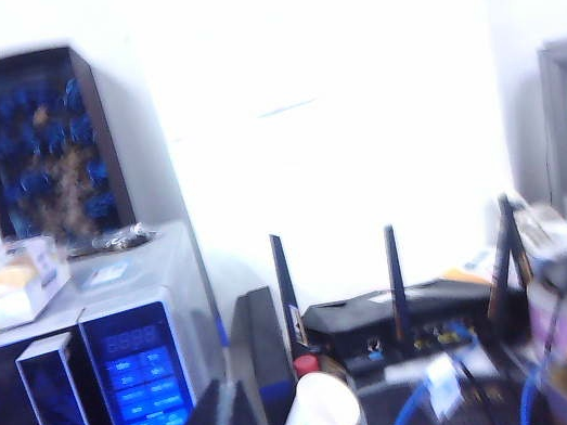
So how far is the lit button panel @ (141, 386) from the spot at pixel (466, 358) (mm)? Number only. 411
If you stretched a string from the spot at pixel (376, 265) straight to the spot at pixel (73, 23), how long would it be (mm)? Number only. 747
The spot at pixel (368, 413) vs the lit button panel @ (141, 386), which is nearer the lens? lit button panel @ (141, 386)
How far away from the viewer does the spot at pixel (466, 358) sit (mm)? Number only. 647
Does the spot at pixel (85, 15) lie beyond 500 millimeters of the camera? yes
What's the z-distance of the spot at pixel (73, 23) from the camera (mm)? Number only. 940
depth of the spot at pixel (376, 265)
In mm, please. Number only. 937
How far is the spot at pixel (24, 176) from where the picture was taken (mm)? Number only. 887
